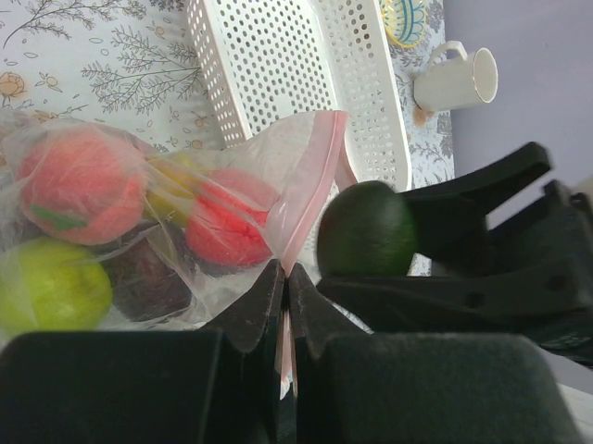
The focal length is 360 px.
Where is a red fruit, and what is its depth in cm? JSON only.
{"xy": [83, 190], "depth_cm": 22.2}
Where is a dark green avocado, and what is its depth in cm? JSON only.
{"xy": [367, 236], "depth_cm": 18.9}
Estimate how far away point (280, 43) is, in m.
0.448
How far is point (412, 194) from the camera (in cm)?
22.5
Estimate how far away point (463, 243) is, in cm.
23.4
